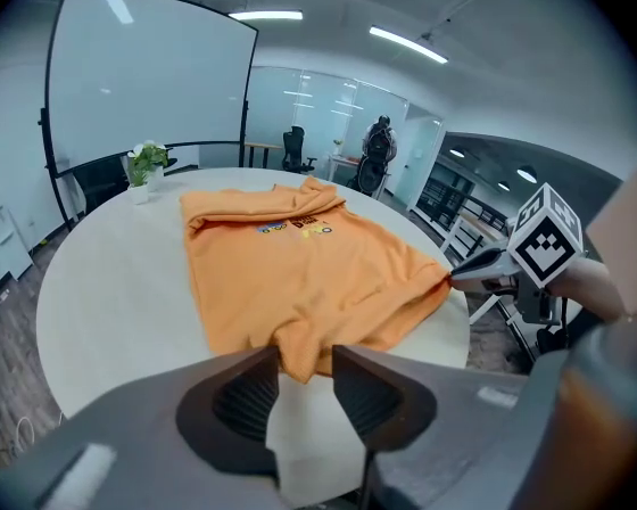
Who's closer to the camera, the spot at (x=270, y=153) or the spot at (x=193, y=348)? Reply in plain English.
It looks like the spot at (x=193, y=348) is nearer.
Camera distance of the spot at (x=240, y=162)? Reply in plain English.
Depth: 1.223 metres.
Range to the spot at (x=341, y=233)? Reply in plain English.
I'd estimate 0.353 metres.
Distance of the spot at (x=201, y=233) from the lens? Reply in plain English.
Roughly 0.237 metres from the viewpoint.
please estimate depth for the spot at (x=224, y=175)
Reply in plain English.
Looks like 0.576 metres.
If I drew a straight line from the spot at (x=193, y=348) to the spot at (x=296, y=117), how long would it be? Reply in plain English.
Somewhere around 4.059 metres.
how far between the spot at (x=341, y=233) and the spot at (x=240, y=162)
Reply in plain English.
Estimated: 1.312 metres.
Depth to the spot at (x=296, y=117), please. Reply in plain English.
About 2.967 metres from the camera.
